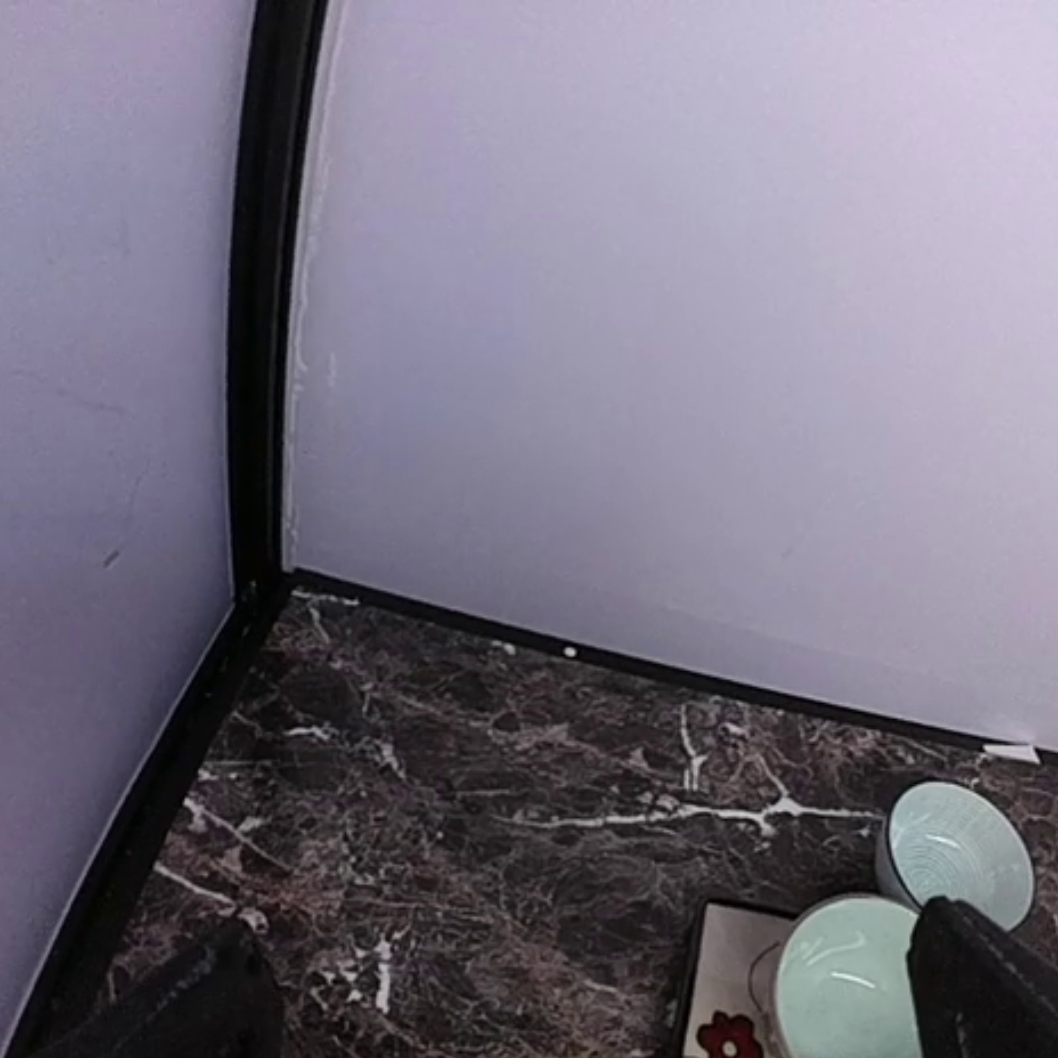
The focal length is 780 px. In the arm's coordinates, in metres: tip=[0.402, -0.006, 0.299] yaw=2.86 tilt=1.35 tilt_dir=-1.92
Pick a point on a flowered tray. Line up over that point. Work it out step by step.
Flowered tray: pixel (723, 1038)
Where the gripper would land: below the picture
Offset right in the picture ≈ 0.140 m
Offset up in the picture ≈ 0.080 m
Picture right, in the arm's axes = (cos(yaw), sin(yaw)) = (cos(2.86), sin(2.86)) = (-0.961, 0.278)
Picture up, in the arm's axes = (-sin(yaw), cos(yaw)) = (-0.278, -0.961)
Move = offset right × picture right + offset up × picture up = 0.140 × (-0.961, 0.278) + 0.080 × (-0.278, -0.961) = (-0.157, -0.038) m
Target = tip + move = (0.402, -0.006) + (-0.157, -0.038) = (0.245, -0.044) m
Distance to move = √((-0.157)² + (-0.038)²) = 0.162 m
Lined up before moving (within 0.02 m)? 0.162 ≥ 0.02, so no
